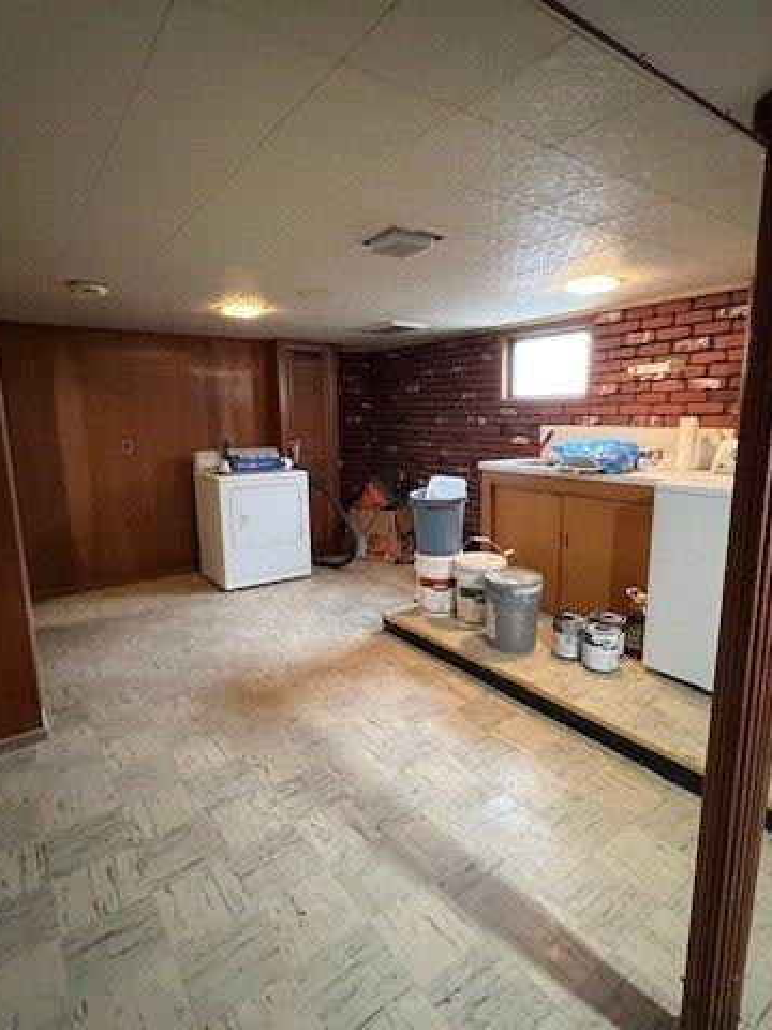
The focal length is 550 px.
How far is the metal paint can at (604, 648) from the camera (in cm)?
271.0
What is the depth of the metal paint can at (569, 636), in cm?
287.3
